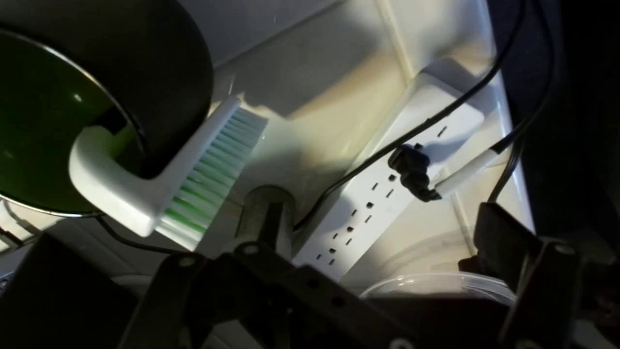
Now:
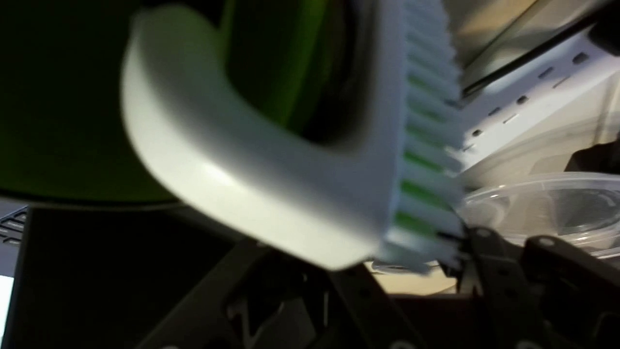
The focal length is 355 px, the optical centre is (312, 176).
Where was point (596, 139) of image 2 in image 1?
[471, 251]
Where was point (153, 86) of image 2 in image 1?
[78, 148]
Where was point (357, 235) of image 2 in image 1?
[141, 209]
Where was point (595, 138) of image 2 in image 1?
[469, 250]
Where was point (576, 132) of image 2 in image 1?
[450, 242]
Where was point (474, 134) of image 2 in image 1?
[350, 230]
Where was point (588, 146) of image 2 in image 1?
[468, 256]
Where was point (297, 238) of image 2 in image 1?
[120, 210]
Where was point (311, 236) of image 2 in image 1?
[124, 209]
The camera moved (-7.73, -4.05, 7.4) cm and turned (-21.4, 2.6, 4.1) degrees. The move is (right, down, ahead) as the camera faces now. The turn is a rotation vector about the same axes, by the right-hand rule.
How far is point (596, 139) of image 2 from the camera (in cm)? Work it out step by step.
Match in image 1: (471, 251)
Lens distortion: small
Without the rotation = (471, 251) rotated by (21.4, -2.6, -4.1) degrees = (452, 106)
Parallax in x = 452 − 596 = -144 px
Pixels from centre = 452 − 312 = 140 px
Depth = (focal length × move right − pixels from centre × move ahead) ÷ parallax = (355 × (-7.73) − 140 × 7.4) ÷ (-144) = (-2744.15 − 1036) ÷ (-144) = -3780.15 ÷ (-144) = 26.3 cm
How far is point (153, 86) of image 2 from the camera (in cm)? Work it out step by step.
Match in image 1: (78, 148)
Lens distortion: small
Without the rotation = (78, 148) rotated by (21.4, -2.6, -4.1) degrees = (22, 21)
Parallax in x = 22 − 153 = -131 px
Pixels from centre = 22 − 312 = -290 px
Depth = (focal length × move right − pixels from centre × move ahead) ÷ parallax = (355 × (-7.73) − (-290) × 7.4) ÷ (-131) = (-2744.15 − (-2146)) ÷ (-131) = -598.15 ÷ (-131) = 4.6 cm
